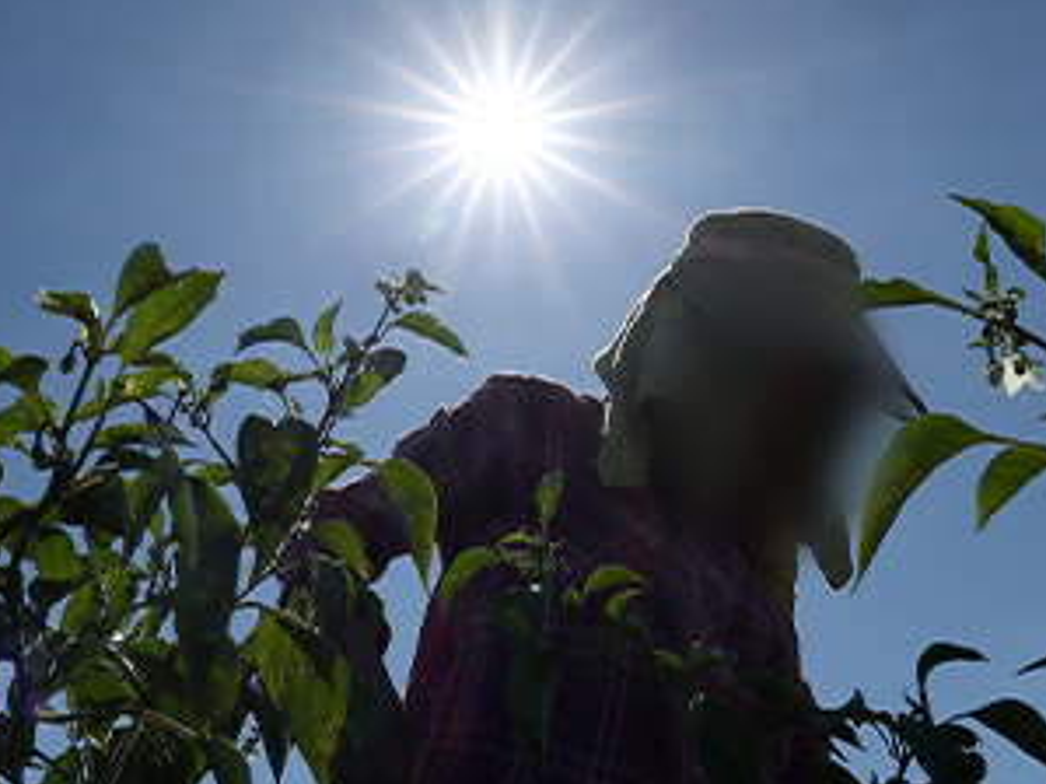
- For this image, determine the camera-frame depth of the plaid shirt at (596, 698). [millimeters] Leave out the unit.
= 1397
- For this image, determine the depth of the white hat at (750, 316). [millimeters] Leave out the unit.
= 1521
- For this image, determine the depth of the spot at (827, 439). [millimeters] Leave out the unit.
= 1556
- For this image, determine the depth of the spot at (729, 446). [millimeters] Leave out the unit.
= 1562
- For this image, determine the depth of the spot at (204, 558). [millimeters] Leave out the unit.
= 783
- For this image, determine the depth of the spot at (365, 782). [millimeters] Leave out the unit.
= 1139
